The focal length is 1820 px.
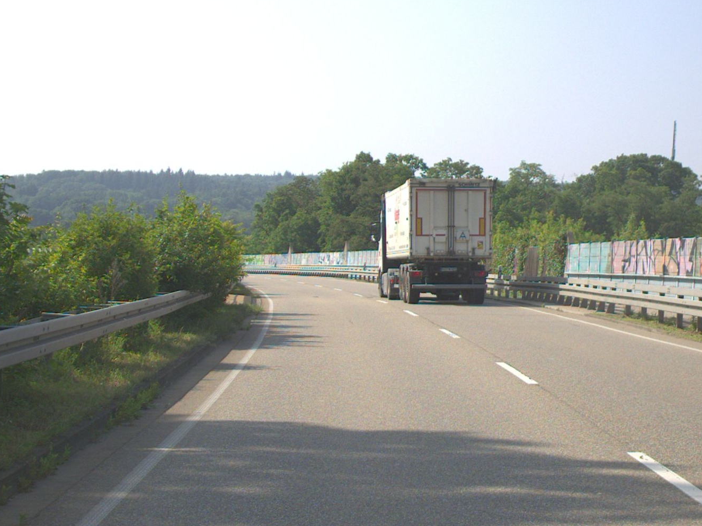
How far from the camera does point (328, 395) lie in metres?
19.8

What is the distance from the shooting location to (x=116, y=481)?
12.4 m

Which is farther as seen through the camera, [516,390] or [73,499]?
[516,390]

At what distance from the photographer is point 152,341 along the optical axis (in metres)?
24.1

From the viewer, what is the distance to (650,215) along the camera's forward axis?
73.4 m

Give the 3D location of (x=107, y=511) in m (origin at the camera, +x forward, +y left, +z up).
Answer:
(10.82, 1.44, -1.47)

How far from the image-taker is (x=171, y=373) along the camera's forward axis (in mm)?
20928

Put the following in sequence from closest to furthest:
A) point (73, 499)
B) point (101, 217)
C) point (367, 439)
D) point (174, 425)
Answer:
point (73, 499) → point (367, 439) → point (174, 425) → point (101, 217)

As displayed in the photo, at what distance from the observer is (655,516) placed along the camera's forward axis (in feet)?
35.5

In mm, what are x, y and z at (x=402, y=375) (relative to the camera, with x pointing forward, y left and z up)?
(23436, -661, -1444)

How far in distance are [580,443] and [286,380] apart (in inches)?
309

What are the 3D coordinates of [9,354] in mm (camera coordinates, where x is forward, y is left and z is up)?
(13984, 2615, -696)

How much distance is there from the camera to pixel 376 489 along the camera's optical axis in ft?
39.5

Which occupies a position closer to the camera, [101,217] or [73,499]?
[73,499]

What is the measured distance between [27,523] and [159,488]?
166 centimetres

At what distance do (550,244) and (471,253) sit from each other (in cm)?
2485

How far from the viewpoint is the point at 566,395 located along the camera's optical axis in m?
20.0

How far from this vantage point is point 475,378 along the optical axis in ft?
75.4

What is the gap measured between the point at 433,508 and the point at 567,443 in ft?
13.7

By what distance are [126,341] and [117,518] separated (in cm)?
1257

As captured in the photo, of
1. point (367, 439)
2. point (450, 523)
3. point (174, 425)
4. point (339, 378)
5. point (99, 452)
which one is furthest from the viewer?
point (339, 378)

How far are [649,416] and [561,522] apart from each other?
711 cm

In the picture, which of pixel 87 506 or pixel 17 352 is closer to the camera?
pixel 87 506
